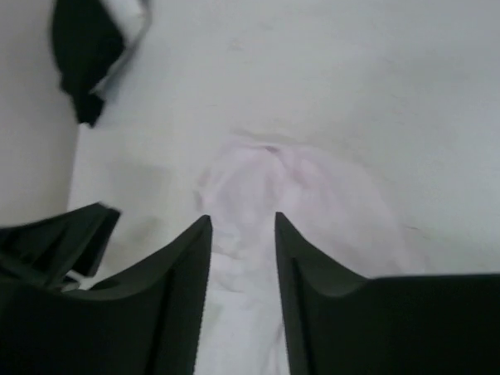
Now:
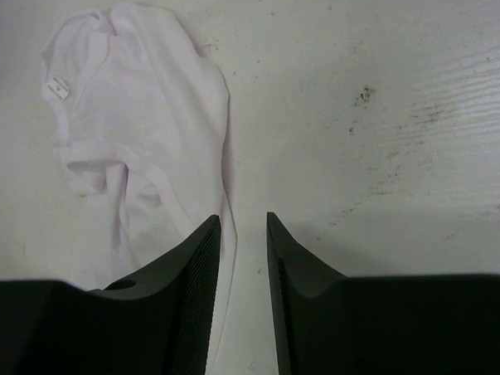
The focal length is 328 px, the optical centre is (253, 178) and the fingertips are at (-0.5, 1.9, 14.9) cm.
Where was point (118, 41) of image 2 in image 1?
[310, 193]
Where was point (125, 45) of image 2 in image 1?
[315, 195]
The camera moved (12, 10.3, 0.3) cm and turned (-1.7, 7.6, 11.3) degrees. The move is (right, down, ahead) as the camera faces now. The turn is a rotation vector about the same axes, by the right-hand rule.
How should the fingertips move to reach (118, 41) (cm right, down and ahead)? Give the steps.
Same point in image 1: (310, 193)
Lens distortion: small
Without the rotation = (310, 193) rotated by (1.7, -7.6, -11.3) degrees = (267, 176)
Parallax in x = 267 - 118 = 149 px
Pixels from centre = 267 - 253 = 14 px
Depth = (focal length * move right - pixels from centre * move ahead) / parallax = (328 * 12 - 14 * 0.3) / 149 = (3936 - 4.2) / 149 = 3931.8 / 149 = 26.4 cm
Right of the camera ≈ -11.0 cm
Down from the camera ≈ -11.2 cm
From the fingertips = (right, down, depth) - fingertips = (-11.0, -11.2, 26.4) - (-0.5, 1.9, 14.9) = (-10.5, -13.1, 11.5) cm
Would closing now pinch that exact spot? no
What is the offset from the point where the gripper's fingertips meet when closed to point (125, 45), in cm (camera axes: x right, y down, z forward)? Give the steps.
Same point in image 1: (315, 195)
Lens distortion: small
Without the rotation = (315, 195) rotated by (1.7, -7.6, -11.3) degrees = (272, 177)
Parallax in x = 272 - 125 = 147 px
Pixels from centre = 272 - 253 = 19 px
Depth = (focal length * move right - pixels from centre * move ahead) / parallax = (328 * 12 - 19 * 0.3) / 147 = (3936 - 5.7) / 147 = 3930.3 / 147 = 26.7 cm
Right of the camera ≈ -10.5 cm
Down from the camera ≈ -11.0 cm
From the fingertips = (right, down, depth) - fingertips = (-10.5, -11.0, 26.7) - (-0.5, 1.9, 14.9) = (-10.0, -12.9, 11.8) cm
Would closing now pinch that exact spot? no
